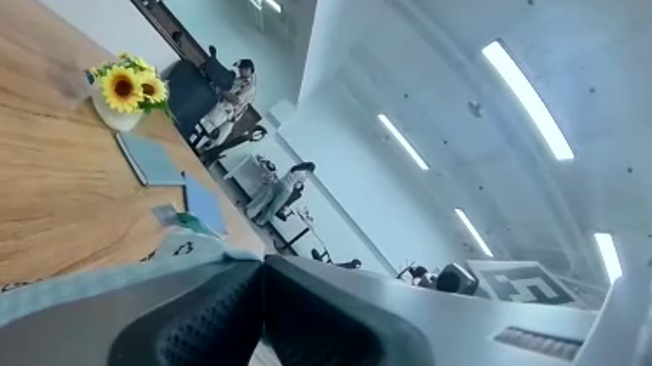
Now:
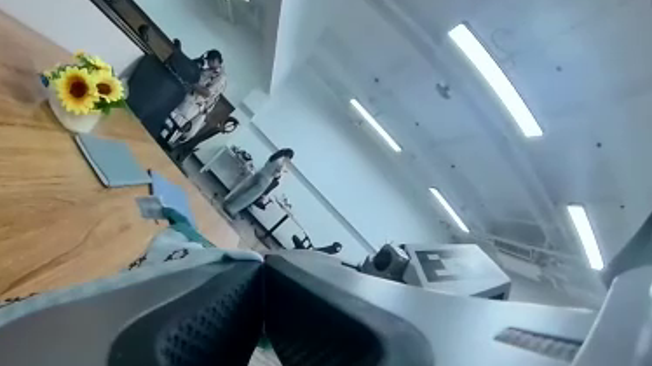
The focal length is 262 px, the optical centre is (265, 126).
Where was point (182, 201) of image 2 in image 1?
[213, 205]
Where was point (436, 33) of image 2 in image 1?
[469, 50]
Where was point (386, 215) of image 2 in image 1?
[408, 234]
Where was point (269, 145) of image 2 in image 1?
[293, 156]
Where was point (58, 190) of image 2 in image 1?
[99, 185]
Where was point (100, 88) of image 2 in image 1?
[144, 88]
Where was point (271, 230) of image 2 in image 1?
[290, 242]
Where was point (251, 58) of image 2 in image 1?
[280, 68]
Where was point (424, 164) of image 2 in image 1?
[451, 184]
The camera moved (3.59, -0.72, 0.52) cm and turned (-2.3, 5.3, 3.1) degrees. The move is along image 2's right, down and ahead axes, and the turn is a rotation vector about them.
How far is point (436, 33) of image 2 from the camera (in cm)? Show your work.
Match in image 1: (469, 50)
Lens distortion: too large to triangulate
Estimated depth: about 259.4 cm
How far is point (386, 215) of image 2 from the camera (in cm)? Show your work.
Match in image 1: (408, 234)
Lens distortion: too large to triangulate
Estimated depth: about 492.8 cm
